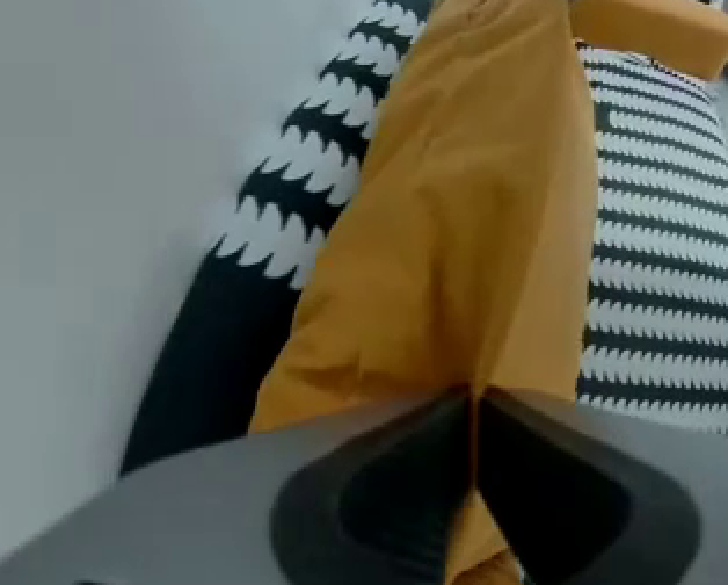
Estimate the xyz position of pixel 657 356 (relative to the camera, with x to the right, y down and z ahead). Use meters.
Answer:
(0.395, 0.111, 0.383)

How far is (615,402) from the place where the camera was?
38.5cm

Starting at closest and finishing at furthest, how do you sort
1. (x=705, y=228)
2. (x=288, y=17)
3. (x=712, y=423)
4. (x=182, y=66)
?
(x=182, y=66) → (x=288, y=17) → (x=712, y=423) → (x=705, y=228)

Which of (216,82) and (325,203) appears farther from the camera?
(325,203)

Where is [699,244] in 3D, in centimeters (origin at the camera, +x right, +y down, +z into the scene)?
(54.1, -5.2, 40.1)

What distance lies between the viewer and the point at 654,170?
447 millimetres

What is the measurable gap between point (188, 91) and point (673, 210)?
666 millimetres

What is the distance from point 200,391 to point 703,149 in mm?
852

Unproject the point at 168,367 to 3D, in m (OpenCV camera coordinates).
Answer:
(-0.123, 0.050, 0.223)

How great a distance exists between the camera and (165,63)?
16.0cm

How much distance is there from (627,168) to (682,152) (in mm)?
156

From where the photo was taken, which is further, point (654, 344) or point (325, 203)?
point (654, 344)

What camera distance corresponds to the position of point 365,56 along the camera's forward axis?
0.278 m

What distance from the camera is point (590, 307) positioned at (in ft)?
1.394

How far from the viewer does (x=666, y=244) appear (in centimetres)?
41.4

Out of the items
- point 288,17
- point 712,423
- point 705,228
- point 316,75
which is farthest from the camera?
point 705,228

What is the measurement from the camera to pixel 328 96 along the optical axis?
26.4 centimetres

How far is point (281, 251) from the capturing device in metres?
0.241

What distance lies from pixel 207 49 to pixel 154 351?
0.185m

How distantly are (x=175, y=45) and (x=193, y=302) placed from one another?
5.98 inches

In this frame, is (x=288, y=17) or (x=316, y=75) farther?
(x=316, y=75)

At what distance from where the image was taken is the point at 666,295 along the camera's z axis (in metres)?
0.398

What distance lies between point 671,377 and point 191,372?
0.547 m
